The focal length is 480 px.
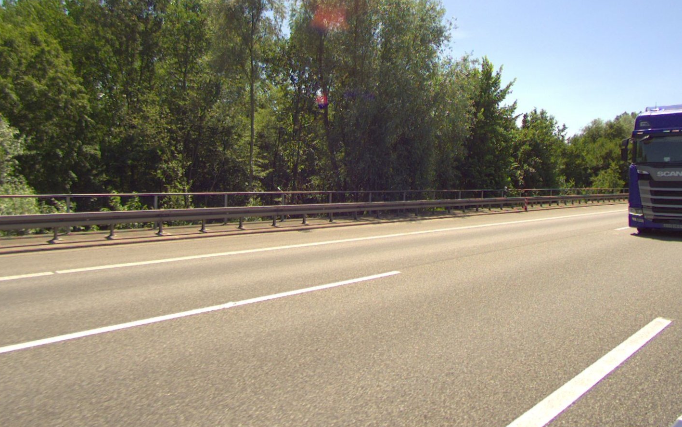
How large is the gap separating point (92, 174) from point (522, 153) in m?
29.4

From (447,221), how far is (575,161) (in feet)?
164

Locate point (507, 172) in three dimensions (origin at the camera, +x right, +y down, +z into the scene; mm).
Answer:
(11193, -2683, 33024)

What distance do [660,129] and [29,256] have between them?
16.9 metres

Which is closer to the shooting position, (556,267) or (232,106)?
(556,267)

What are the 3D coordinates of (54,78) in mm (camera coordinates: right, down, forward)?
(-14928, -6713, 23618)

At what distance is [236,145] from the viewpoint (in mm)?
38342

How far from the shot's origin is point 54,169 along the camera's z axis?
23.8 metres

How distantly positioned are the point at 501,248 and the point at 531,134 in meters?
30.0

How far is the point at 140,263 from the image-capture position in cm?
862

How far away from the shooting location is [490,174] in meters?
32.7

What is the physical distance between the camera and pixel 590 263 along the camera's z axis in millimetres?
9175

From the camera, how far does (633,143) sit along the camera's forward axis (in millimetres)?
15407

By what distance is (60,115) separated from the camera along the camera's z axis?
2431cm

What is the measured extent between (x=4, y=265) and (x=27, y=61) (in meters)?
20.4

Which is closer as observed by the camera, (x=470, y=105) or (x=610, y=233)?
(x=610, y=233)

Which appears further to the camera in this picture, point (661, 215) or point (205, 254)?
point (661, 215)

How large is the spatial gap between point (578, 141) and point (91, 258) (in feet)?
214

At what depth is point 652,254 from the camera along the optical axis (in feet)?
33.7

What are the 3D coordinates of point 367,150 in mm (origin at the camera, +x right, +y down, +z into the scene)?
(1323, -3090, 24334)

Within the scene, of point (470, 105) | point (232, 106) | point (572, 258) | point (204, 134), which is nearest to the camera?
point (572, 258)

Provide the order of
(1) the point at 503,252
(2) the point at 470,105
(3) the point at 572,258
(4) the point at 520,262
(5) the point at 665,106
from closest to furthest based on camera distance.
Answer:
(4) the point at 520,262, (3) the point at 572,258, (1) the point at 503,252, (5) the point at 665,106, (2) the point at 470,105

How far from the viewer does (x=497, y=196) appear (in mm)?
31183
